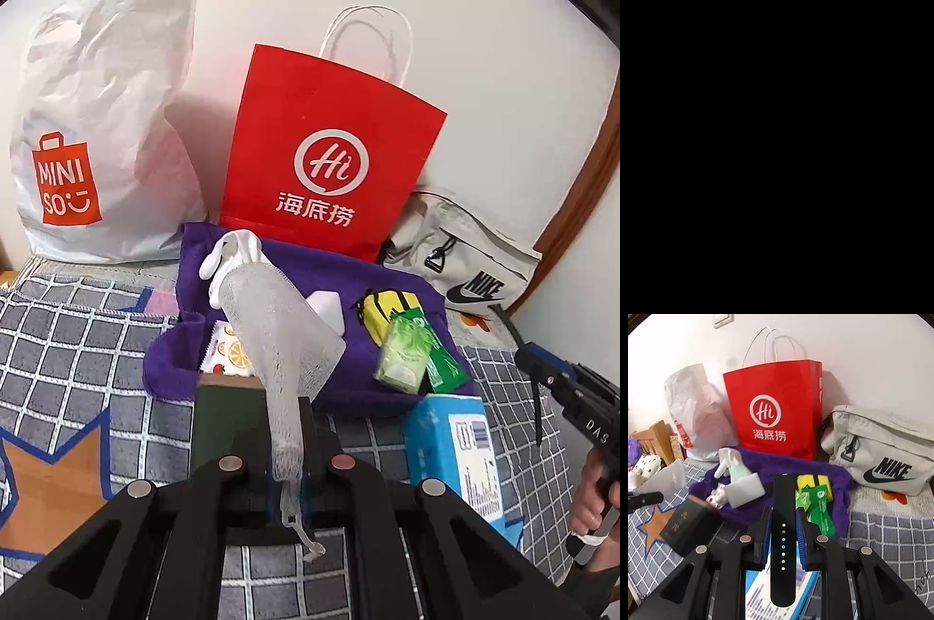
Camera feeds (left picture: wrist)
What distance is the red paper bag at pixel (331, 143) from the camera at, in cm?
Maybe 28.8 cm.
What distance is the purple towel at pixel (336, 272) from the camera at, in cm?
Maybe 39.7 cm.
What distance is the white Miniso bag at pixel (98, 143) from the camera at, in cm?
Maybe 16.9 cm.
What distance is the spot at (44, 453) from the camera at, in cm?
Maybe 14.3 cm.
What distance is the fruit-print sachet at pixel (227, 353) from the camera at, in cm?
Maybe 27.0 cm.
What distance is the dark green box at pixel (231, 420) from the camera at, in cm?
Maybe 17.8 cm.
